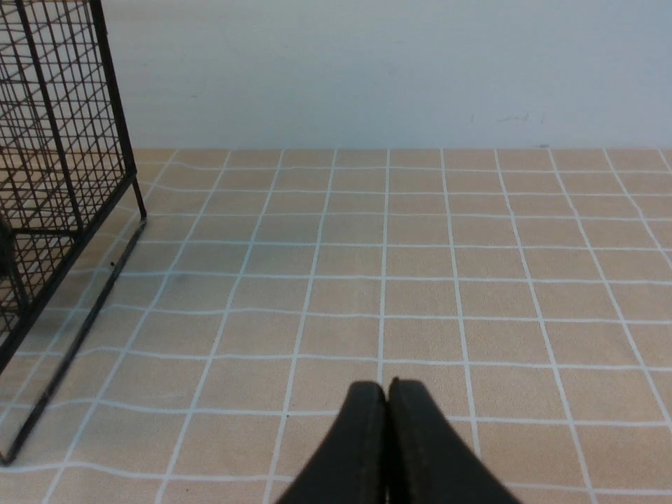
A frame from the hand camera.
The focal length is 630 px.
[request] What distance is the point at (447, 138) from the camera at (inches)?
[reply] 23
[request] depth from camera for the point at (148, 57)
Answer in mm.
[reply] 549
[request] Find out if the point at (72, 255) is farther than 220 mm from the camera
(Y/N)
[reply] Y
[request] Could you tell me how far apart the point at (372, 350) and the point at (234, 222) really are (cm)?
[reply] 18
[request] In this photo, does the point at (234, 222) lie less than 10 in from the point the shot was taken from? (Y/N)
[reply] N
